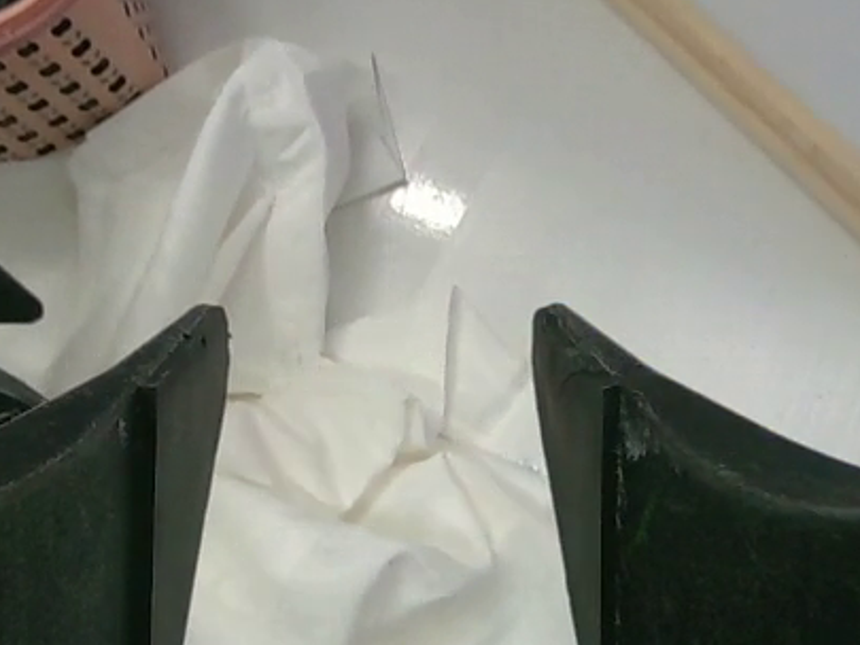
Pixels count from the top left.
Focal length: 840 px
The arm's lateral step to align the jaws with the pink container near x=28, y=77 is 20.7 centimeters left.
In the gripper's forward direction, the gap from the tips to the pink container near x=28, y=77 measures 29.2 centimeters.
